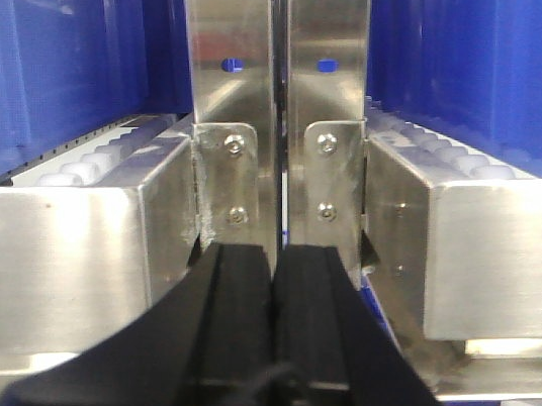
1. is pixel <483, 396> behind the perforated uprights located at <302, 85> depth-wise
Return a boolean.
False
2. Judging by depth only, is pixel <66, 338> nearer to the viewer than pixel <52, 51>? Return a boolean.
True
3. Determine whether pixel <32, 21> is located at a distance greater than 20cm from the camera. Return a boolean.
True
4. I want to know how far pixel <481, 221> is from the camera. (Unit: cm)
Approx. 20.1cm.
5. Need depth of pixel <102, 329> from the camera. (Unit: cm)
Approx. 20.0cm.
